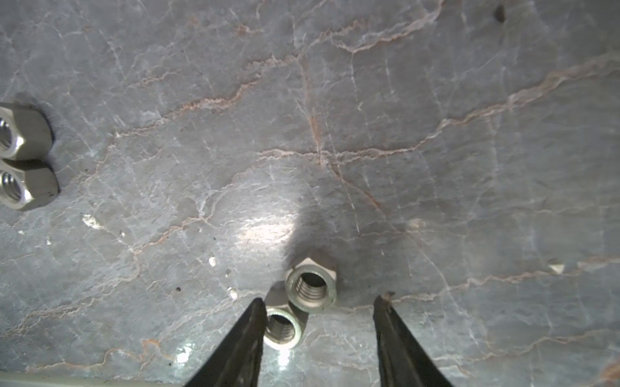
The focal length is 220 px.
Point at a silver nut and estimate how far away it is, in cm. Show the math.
Position in the image: (311, 274)
Edge pixels: (310, 252), (310, 312)
Span in pixels = 312 − 252 = 60 px
True span ≈ 2.7 cm
Depth = focal length × true span ÷ span in pixels = 220 × 2.7 ÷ 60 = 9.9 cm
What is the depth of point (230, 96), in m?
0.097
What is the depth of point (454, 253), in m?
0.097
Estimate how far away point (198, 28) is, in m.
0.092
